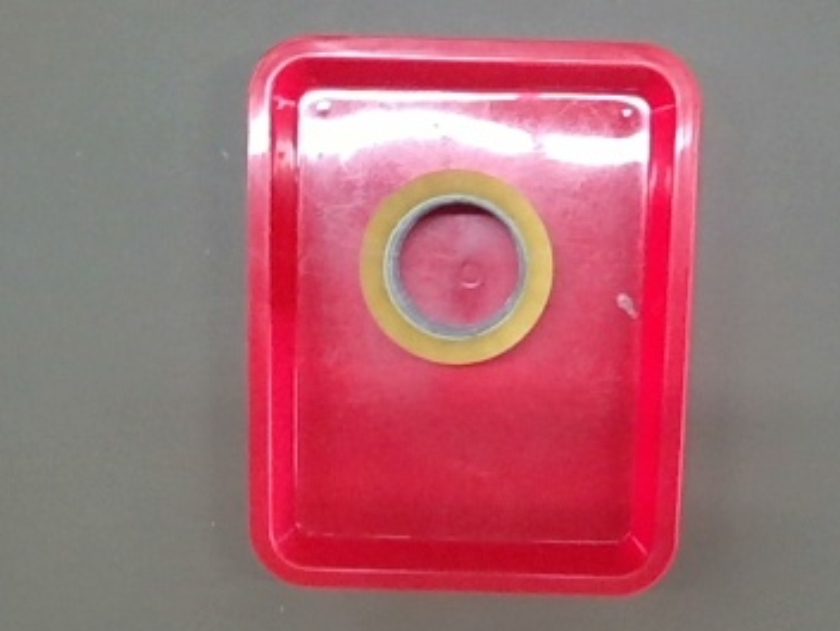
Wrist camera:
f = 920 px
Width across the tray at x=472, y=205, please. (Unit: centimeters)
26.4 cm
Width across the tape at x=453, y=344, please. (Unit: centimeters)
11.2 cm
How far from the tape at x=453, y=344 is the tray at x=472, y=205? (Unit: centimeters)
9.3 cm
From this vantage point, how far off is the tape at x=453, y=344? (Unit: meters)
0.538 m
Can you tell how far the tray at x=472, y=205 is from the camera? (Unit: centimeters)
57.3 cm
